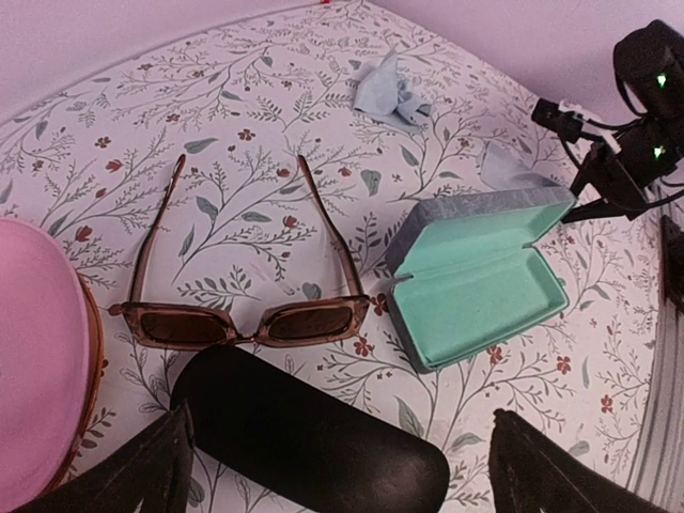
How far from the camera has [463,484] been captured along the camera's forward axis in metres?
0.192

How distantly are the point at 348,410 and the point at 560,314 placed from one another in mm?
223

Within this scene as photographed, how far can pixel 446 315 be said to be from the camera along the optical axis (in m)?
0.258

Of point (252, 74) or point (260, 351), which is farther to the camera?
point (252, 74)

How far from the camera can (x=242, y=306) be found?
23.3 cm

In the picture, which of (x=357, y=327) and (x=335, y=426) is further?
(x=357, y=327)

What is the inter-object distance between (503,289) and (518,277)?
25 mm

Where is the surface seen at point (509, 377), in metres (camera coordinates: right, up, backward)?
(0.127, -0.094, -0.241)

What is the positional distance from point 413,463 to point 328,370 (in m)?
0.079

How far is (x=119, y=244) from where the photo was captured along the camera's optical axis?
0.776 feet

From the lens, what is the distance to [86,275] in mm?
217

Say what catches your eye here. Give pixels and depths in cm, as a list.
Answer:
- black hard case (310,433): 16.7 cm
- reddish-brown sunglasses (308,322): 20.9 cm
- pink case (37,353): 16.5 cm

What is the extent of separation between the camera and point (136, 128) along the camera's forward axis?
0.305 m

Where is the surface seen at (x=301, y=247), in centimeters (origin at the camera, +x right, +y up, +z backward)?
(-2.7, 0.3, -26.9)

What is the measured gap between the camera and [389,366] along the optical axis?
0.758 ft

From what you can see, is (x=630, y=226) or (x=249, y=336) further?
(x=630, y=226)

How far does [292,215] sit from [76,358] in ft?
0.614

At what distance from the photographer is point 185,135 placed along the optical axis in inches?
12.22
